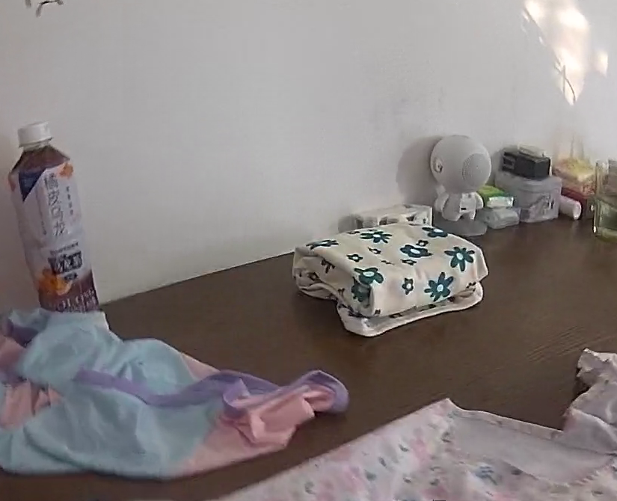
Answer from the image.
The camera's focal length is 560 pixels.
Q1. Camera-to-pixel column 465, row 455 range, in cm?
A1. 34.9cm.

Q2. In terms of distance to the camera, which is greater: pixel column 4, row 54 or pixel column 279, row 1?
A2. Pixel column 279, row 1.

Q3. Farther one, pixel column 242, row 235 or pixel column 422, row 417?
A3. Pixel column 242, row 235.

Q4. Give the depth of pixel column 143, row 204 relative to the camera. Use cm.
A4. 59.6cm.

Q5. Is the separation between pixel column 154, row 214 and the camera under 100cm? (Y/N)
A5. Y.

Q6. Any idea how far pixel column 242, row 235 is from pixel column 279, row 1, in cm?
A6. 28.7cm.

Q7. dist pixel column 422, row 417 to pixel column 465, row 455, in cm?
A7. 4.5cm.

